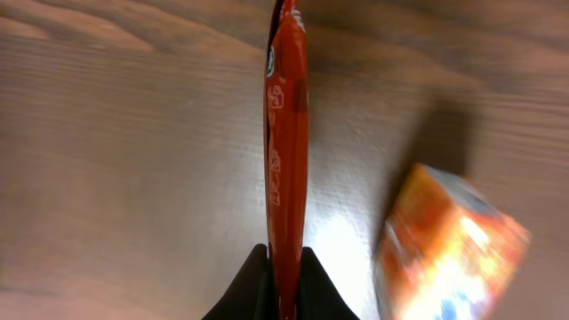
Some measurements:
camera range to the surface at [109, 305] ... 208 mm
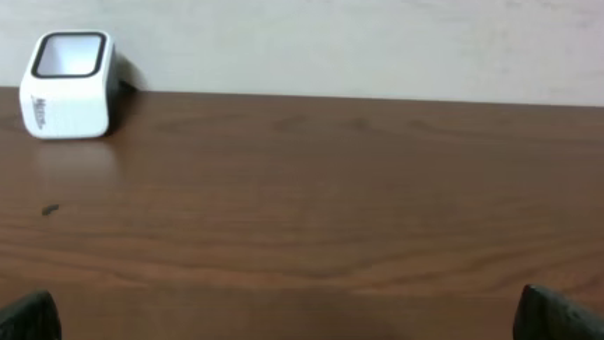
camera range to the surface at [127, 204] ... 392 mm
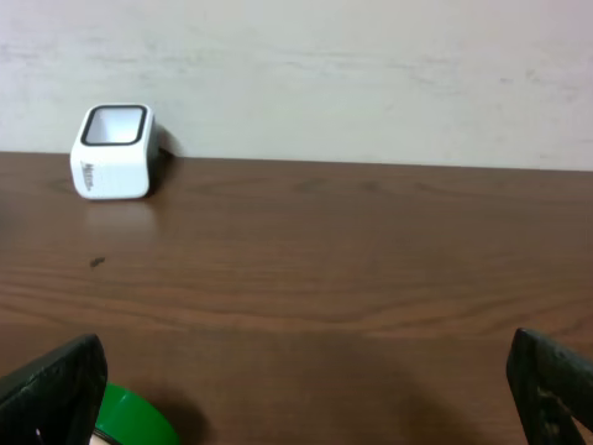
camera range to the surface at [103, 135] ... 491 mm
